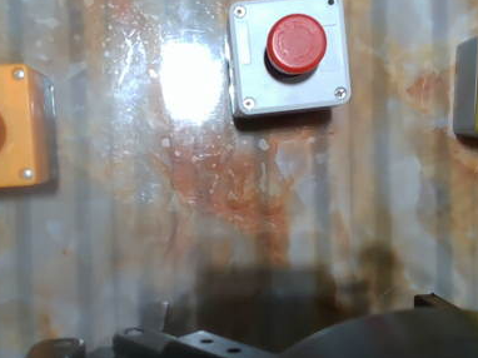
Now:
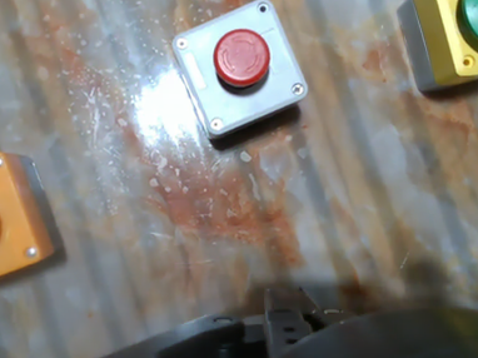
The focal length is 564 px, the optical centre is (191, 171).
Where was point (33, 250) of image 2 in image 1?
[28, 173]
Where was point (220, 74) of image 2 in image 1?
[269, 54]
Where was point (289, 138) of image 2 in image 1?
[312, 139]
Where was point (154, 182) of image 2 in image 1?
[166, 142]
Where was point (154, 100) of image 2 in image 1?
[191, 61]
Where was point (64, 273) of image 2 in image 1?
[51, 204]
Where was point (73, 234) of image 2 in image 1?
[71, 169]
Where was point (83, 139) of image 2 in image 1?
[108, 78]
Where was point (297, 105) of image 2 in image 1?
[330, 109]
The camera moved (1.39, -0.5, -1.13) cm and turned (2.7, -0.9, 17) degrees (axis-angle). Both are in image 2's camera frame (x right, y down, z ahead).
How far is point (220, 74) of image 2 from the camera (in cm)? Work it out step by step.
In image 1: (269, 54)
Lens distortion: small
Corrected for the turn = (269, 54) rotated by (-2.7, 0.9, -17) degrees = (244, 62)
Disparity in x = 244 - 220 = 24 px
Pixels from centre = 244 - 191 = 53 px
Depth = (focal length * move right - pixels from centre * move ahead) / disparity = (564 * 1.39 - 53 * (-1.13)) / 24 = (783.96 - (-59.89)) / 24 = 843.85 / 24 = 35.2 cm
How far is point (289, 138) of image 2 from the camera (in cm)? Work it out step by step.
In image 1: (312, 139)
Lens distortion: small
Corrected for the turn = (312, 139) rotated by (-2.7, 0.9, -17) degrees = (310, 130)
Disparity in x = 310 - 289 = 21 px
Pixels from centre = 310 - 191 = 119 px
Depth = (focal length * move right - pixels from centre * move ahead) / disparity = (564 * 1.39 - 119 * (-1.13)) / 21 = (783.96 - (-134.47)) / 21 = 918.43 / 21 = 43.7 cm
